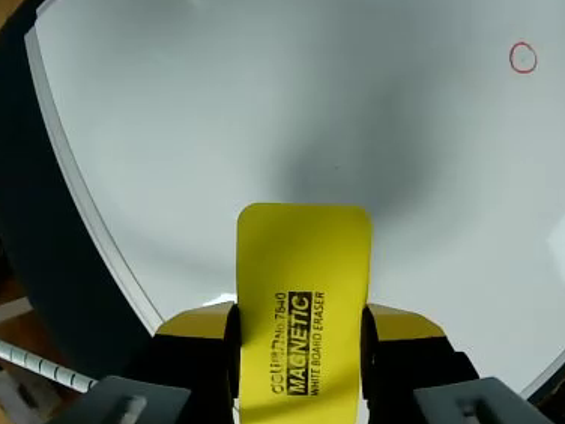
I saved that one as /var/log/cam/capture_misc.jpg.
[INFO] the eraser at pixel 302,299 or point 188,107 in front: The eraser at pixel 302,299
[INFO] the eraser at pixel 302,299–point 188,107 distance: 15.4 cm
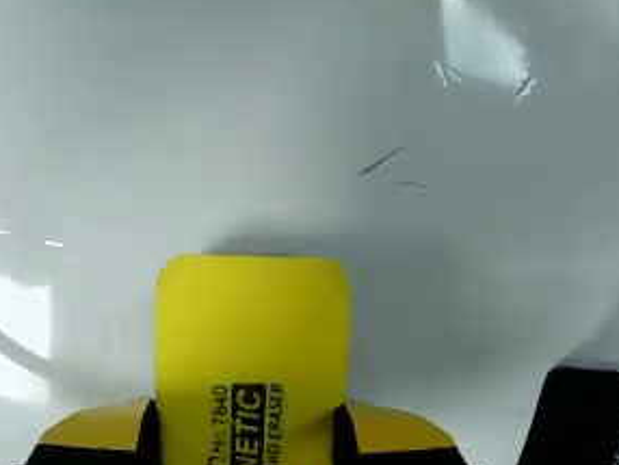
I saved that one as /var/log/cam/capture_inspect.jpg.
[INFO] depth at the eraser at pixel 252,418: 9.8 cm
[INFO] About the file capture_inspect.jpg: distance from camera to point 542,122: 18.0 cm
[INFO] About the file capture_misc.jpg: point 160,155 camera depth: 20.2 cm
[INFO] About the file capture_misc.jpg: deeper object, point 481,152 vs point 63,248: Point 63,248
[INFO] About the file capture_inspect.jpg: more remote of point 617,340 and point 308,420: Point 617,340
